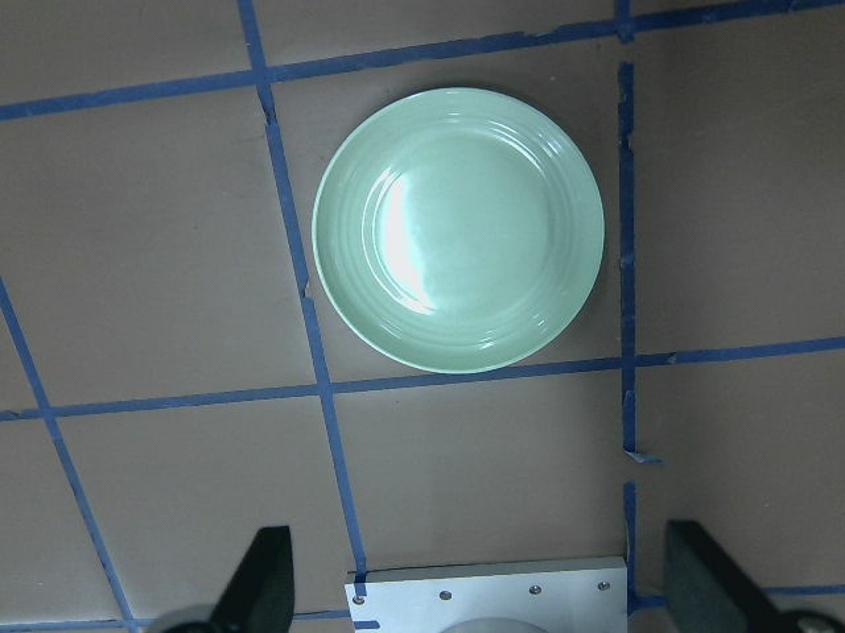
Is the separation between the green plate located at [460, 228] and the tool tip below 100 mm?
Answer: no
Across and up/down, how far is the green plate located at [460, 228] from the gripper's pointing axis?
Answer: right 12 mm / up 92 mm
